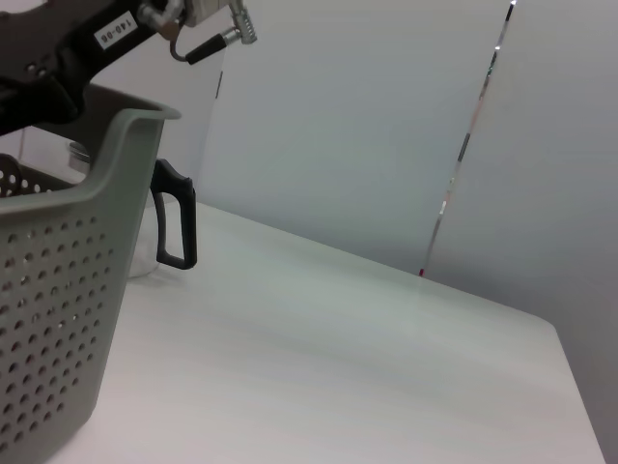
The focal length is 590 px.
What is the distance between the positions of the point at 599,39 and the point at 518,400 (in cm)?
54.1

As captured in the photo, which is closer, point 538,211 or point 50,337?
point 50,337

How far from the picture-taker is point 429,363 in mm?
581

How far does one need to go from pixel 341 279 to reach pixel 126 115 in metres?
0.53

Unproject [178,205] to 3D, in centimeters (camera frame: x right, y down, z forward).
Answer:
(-18.4, -4.5, 87.5)

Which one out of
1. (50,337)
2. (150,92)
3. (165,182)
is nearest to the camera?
(50,337)

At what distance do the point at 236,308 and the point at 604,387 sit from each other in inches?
25.36

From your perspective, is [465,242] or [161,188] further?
[465,242]

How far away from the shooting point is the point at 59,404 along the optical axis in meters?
0.30

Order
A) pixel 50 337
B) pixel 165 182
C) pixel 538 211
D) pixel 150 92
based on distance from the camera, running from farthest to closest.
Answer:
pixel 538 211, pixel 150 92, pixel 165 182, pixel 50 337

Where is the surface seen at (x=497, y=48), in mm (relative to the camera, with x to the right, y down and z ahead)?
(279, -267, 847)

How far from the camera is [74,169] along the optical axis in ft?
1.84

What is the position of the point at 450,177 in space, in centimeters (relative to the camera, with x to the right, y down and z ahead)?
(22.5, -8.9, 89.6)

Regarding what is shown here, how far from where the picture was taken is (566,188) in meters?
0.86

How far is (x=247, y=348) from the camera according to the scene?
0.51 m

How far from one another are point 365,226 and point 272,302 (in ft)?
1.15

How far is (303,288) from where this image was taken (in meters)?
0.69

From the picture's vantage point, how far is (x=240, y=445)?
14.83 inches

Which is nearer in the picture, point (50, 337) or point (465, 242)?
point (50, 337)

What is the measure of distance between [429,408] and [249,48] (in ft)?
2.09

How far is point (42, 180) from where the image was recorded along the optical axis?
1.253 ft

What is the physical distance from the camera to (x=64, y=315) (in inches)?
11.06

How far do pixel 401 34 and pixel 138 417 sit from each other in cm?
68.8
